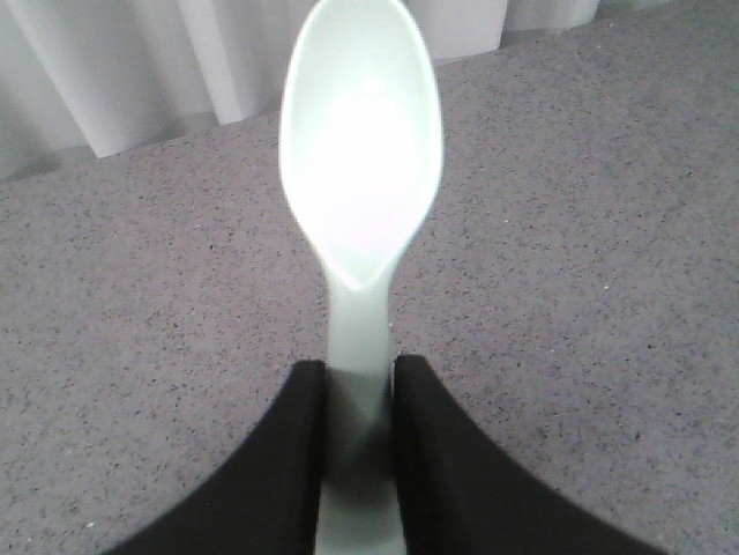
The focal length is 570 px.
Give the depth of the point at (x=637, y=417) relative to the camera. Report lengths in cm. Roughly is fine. 41 centimeters
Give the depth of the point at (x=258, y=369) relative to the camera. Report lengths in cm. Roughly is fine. 44 centimeters
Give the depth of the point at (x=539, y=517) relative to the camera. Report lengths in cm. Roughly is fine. 7 centimeters
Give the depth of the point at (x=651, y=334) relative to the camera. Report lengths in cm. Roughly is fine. 44 centimeters
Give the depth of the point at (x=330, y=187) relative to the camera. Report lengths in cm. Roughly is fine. 14 centimeters
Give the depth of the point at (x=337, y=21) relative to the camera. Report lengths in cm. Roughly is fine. 15 centimeters
